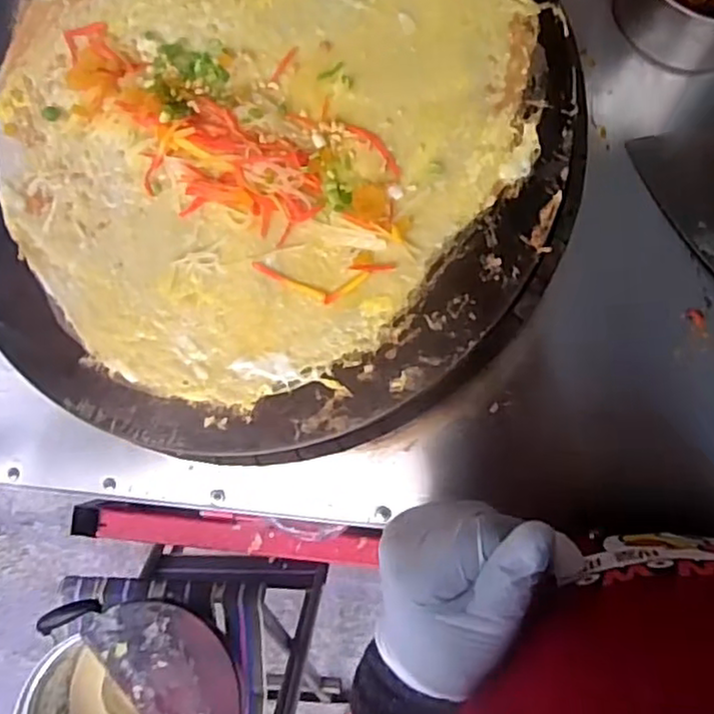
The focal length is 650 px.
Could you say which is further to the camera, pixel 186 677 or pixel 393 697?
pixel 186 677

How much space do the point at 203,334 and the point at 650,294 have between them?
0.60 m

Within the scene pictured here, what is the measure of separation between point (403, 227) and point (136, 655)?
2.194 feet

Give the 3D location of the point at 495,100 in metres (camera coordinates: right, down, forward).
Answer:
(0.087, -0.161, 0.391)

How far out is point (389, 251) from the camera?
39.8 cm

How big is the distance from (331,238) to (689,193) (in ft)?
0.91

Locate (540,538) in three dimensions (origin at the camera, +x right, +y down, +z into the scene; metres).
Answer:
(0.078, 0.075, 0.281)

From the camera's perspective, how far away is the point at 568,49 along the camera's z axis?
0.39 meters

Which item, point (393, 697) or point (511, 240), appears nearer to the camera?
point (393, 697)

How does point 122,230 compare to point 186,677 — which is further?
point 186,677

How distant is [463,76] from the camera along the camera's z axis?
0.39m

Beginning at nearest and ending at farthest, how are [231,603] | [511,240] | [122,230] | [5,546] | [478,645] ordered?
1. [478,645]
2. [511,240]
3. [122,230]
4. [231,603]
5. [5,546]

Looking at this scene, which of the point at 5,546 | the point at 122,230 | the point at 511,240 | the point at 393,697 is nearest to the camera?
the point at 393,697

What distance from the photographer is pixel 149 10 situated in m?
0.44

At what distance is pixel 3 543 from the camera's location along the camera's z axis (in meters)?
1.60

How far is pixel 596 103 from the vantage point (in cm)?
60.3

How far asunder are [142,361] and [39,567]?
1366mm

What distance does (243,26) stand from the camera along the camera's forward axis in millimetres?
423

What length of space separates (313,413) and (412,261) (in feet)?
0.37

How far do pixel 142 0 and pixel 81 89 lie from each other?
7.5cm

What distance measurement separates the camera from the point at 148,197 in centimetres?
43.7

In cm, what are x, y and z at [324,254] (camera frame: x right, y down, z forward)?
(-1.9, -6.6, 41.0)

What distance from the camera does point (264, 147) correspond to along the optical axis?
0.41 m
